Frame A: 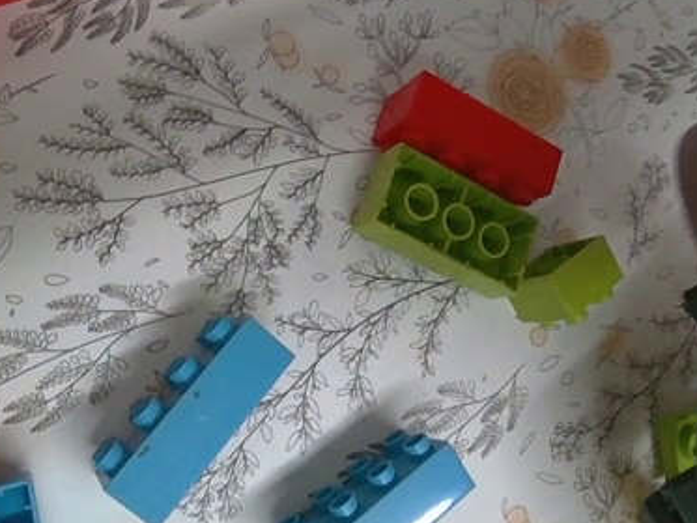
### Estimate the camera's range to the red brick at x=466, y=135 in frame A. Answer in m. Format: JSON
{"estimate_m": 0.258}

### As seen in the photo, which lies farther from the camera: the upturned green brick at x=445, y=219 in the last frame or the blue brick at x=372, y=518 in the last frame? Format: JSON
{"estimate": "upturned green brick"}

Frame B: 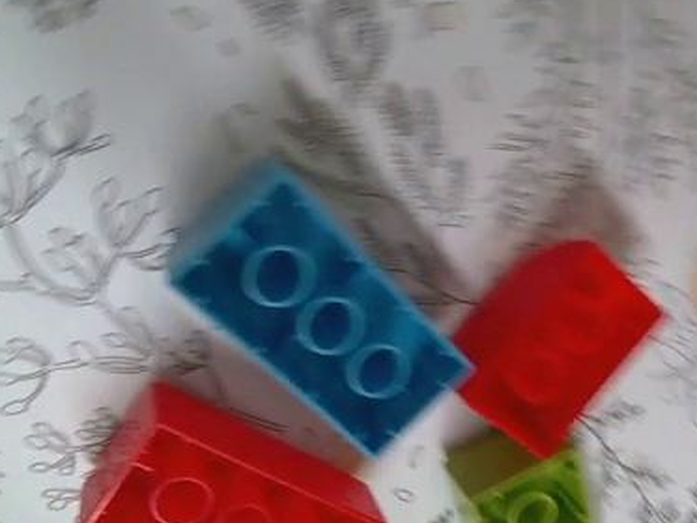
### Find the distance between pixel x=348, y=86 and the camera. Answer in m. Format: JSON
{"estimate_m": 0.162}

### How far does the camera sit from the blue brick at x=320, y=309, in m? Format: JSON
{"estimate_m": 0.154}

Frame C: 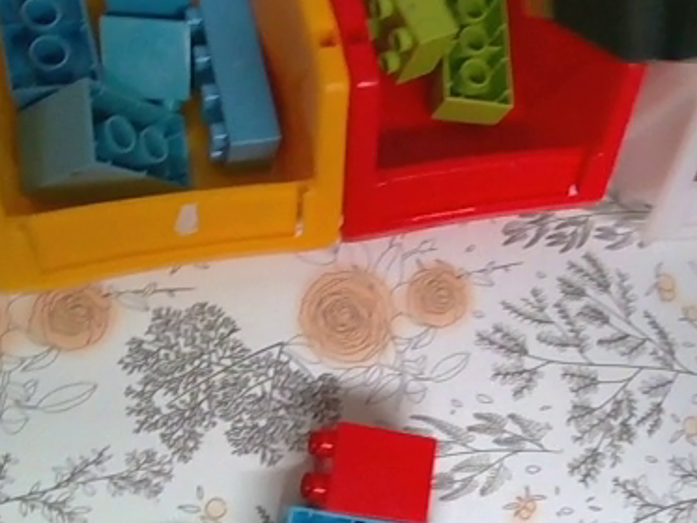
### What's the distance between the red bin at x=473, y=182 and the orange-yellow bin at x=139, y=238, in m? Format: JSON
{"estimate_m": 0.127}

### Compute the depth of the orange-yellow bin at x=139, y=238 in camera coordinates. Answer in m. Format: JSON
{"estimate_m": 0.252}

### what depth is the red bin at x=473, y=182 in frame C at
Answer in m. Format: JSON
{"estimate_m": 0.287}

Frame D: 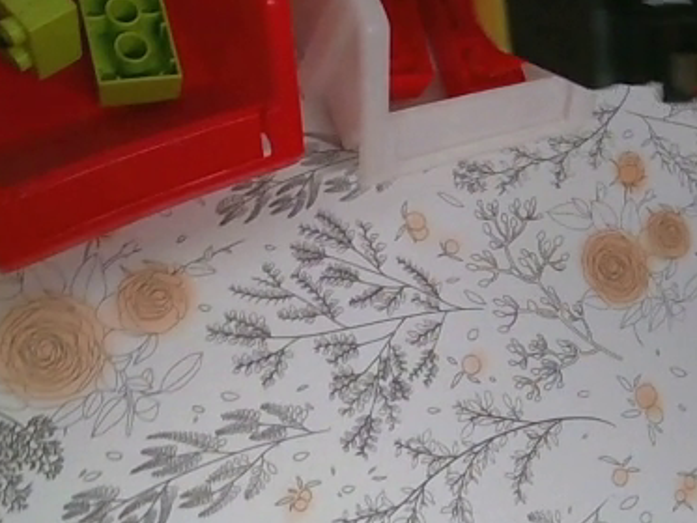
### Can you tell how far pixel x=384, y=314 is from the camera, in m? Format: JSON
{"estimate_m": 0.316}

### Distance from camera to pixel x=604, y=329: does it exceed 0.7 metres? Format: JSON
{"estimate": false}

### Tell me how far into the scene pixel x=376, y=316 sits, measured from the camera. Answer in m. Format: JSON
{"estimate_m": 0.315}

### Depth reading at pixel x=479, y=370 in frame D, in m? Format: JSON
{"estimate_m": 0.321}

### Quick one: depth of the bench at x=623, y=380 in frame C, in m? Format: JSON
{"estimate_m": 0.327}

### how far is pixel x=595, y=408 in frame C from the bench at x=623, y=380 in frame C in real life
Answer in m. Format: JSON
{"estimate_m": 0.020}

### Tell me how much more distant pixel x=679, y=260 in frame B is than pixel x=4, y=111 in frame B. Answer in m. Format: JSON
{"estimate_m": 0.055}

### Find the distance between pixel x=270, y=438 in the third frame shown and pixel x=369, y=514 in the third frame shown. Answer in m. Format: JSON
{"estimate_m": 0.051}

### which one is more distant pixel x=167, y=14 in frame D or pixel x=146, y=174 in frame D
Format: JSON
{"estimate": "pixel x=167, y=14 in frame D"}

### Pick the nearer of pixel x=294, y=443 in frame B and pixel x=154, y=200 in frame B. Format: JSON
{"estimate": "pixel x=154, y=200 in frame B"}

